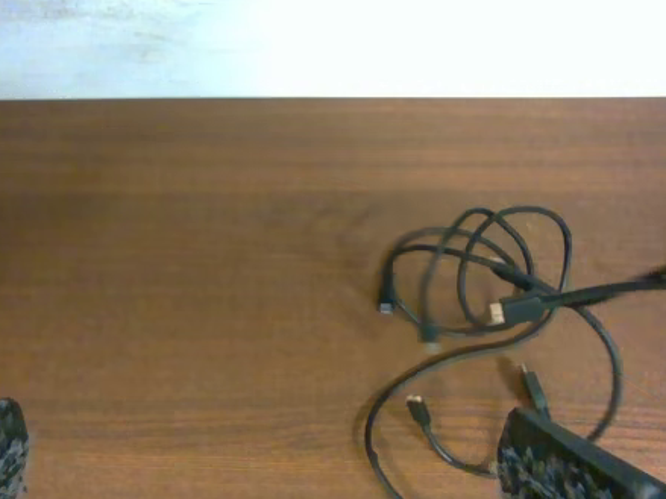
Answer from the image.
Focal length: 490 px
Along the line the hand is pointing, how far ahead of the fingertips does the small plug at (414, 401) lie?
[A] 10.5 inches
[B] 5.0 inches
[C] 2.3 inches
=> A
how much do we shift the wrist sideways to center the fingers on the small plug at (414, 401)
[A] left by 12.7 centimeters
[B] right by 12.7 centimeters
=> B
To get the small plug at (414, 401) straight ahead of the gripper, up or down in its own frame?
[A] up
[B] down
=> B
